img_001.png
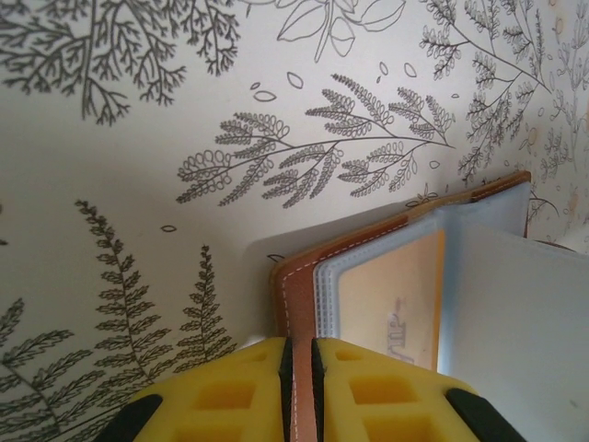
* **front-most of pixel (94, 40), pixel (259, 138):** pixel (94, 40)
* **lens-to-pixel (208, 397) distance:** 0.070 m
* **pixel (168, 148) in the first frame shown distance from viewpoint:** 0.078 m
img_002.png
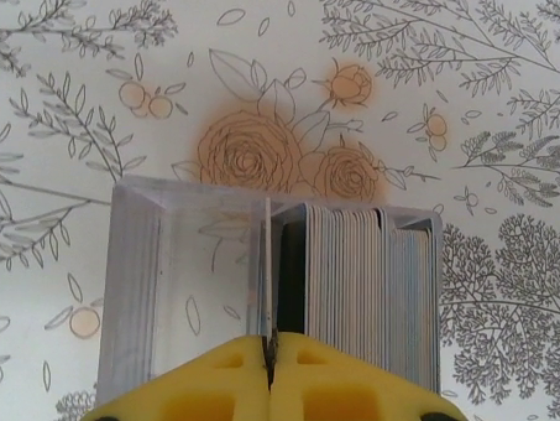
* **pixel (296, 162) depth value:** 0.187 m
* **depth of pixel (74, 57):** 0.158 m
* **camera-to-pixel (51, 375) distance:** 0.150 m
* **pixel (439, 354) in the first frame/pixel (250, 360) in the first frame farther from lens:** pixel (439, 354) in the first frame
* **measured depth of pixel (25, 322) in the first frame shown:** 0.068 m
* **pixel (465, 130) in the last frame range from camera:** 0.220 m
